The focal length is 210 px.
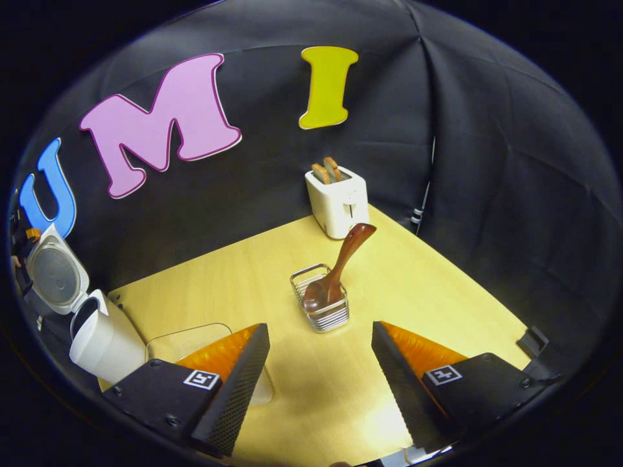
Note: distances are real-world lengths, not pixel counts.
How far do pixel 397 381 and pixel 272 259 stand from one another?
0.511 metres

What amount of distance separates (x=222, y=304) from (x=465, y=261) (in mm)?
846

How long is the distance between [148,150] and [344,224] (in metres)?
0.527

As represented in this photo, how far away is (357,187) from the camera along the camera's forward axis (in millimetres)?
505

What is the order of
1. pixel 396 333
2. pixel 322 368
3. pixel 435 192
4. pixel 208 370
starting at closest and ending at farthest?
pixel 208 370, pixel 396 333, pixel 322 368, pixel 435 192

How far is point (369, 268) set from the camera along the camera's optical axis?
0.466 m

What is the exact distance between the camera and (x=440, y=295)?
13.98 inches

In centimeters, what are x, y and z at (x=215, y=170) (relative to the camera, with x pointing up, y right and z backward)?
(17.9, -23.8, -45.9)

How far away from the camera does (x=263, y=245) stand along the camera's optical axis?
626 millimetres

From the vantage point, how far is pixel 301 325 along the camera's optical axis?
37.3 centimetres

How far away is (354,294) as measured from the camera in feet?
1.346

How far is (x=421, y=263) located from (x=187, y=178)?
60.7 cm

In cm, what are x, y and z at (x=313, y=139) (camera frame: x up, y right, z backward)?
(30.6, 0.5, -54.9)

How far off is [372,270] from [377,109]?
548mm

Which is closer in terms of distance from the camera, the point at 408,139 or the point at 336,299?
the point at 336,299

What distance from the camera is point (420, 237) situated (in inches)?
32.25

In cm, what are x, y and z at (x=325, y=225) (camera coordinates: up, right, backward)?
(2.6, 3.9, -57.8)

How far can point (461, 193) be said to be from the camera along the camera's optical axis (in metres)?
0.586

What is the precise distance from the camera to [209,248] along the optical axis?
24.67 inches

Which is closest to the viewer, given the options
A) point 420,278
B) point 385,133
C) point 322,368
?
point 322,368

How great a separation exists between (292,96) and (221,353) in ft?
1.842

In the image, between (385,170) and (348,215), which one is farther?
(385,170)

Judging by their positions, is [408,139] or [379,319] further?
[408,139]
